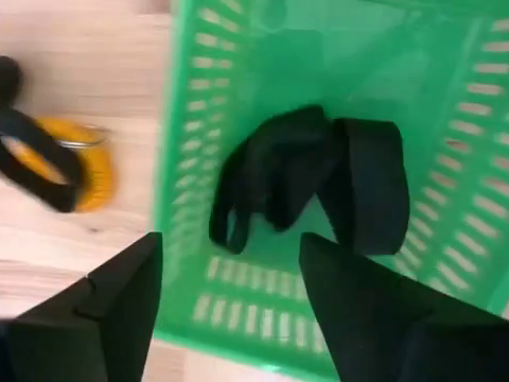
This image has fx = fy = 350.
Which thirds line could the green tray seen at x=458, y=202 reach without crossing the centre of the frame: right or left? Answer: right
Pulling the green tray seen at x=458, y=202 toward the side edge of the photo it's closest to: right or left? Answer: right
